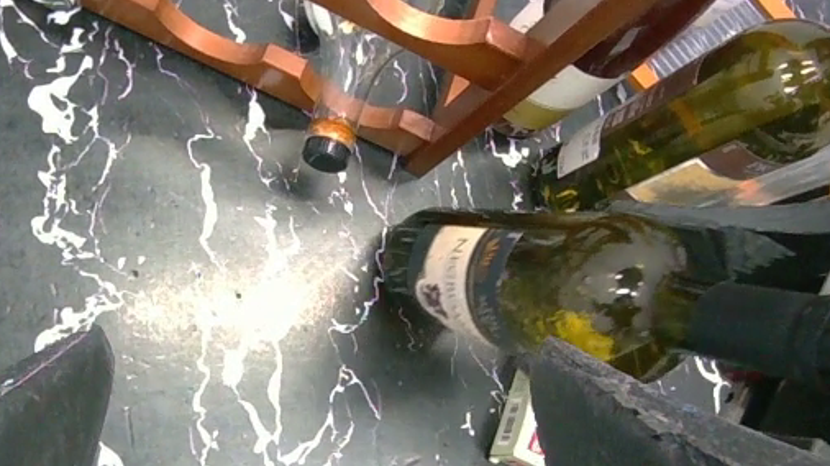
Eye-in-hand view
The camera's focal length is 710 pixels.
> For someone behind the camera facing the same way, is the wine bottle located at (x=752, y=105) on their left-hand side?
no
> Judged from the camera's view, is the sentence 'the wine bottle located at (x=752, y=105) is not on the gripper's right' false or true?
false
